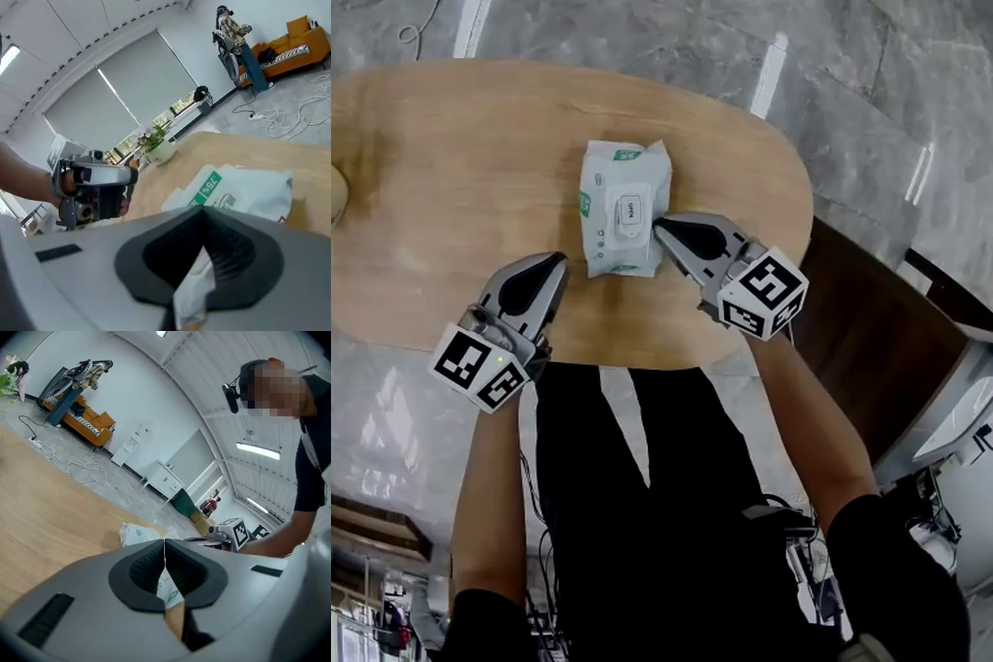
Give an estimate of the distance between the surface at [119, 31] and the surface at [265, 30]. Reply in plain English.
Just about 3.09m.
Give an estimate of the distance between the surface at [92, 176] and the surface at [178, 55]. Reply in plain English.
Just about 3.72m.
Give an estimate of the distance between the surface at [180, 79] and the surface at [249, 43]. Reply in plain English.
Just about 1.80m.
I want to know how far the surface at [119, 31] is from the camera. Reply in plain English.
The depth is 2.29m.
